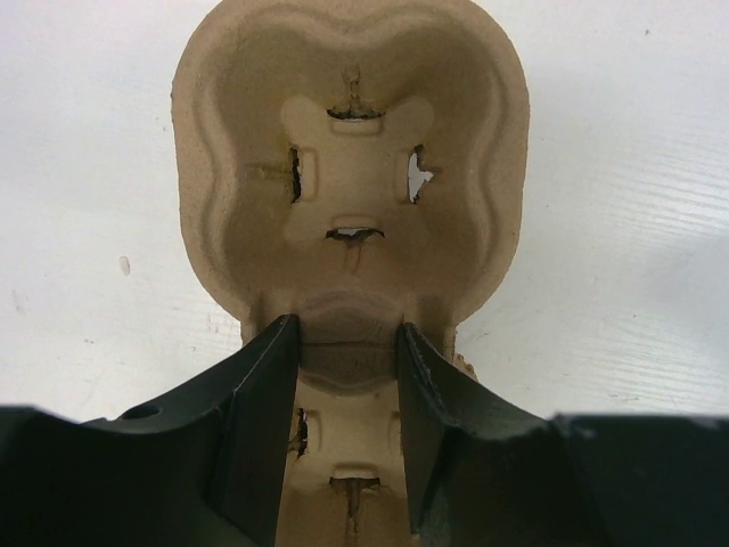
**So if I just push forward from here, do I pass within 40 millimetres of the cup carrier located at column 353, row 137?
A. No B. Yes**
B

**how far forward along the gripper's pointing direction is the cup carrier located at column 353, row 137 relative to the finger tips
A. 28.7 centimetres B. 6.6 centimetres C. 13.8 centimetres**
B

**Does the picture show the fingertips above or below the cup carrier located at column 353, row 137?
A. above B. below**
B

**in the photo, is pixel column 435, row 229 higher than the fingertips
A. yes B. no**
A

